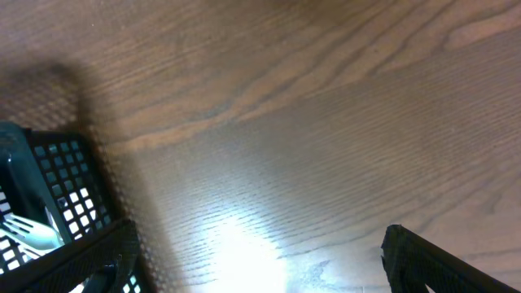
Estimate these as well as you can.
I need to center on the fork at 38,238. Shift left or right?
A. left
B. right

A. left

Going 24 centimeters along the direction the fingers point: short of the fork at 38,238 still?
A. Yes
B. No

B. No

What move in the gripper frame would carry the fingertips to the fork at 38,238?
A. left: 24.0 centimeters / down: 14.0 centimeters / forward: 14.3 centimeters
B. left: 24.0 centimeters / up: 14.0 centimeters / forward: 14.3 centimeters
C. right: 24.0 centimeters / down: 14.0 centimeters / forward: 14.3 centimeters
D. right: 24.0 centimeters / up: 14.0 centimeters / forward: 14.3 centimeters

A. left: 24.0 centimeters / down: 14.0 centimeters / forward: 14.3 centimeters

